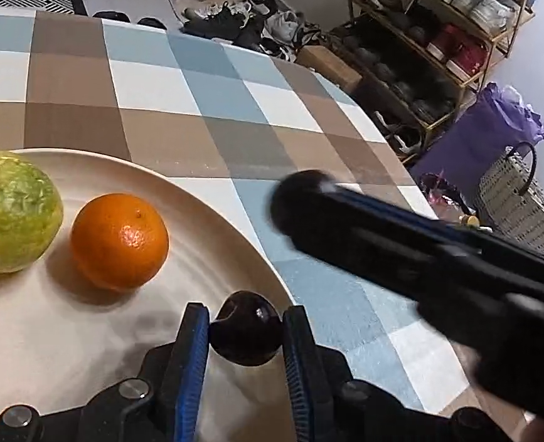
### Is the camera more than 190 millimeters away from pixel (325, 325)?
yes

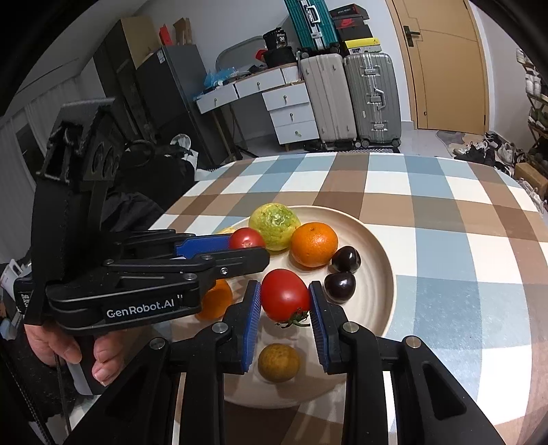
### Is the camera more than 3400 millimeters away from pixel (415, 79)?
no

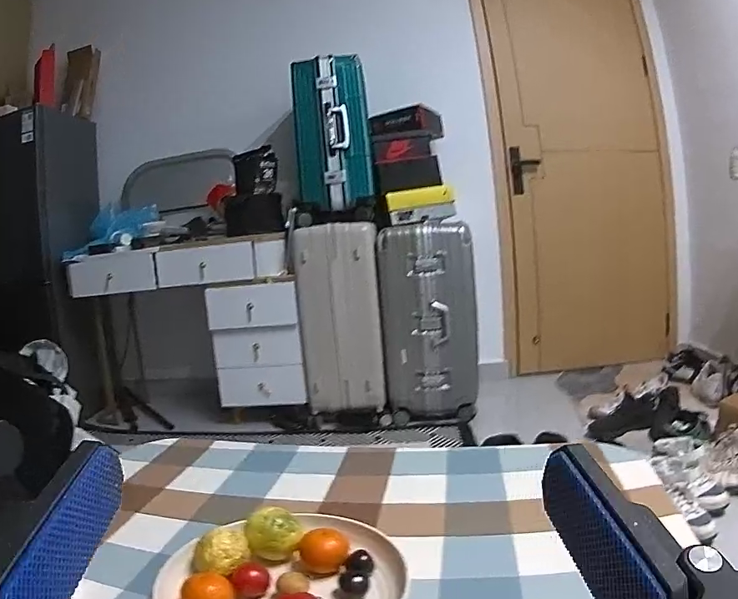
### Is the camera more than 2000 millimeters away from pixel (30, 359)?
no

